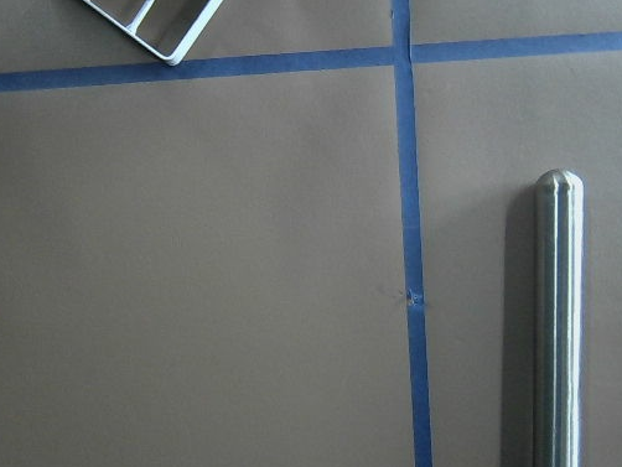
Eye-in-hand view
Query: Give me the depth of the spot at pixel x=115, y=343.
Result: 31 cm
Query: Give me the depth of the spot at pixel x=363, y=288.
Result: 32 cm
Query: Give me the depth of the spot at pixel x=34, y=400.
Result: 31 cm
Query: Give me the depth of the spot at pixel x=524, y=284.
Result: 32 cm
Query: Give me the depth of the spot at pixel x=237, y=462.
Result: 32 cm
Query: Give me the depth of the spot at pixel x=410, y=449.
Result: 32 cm
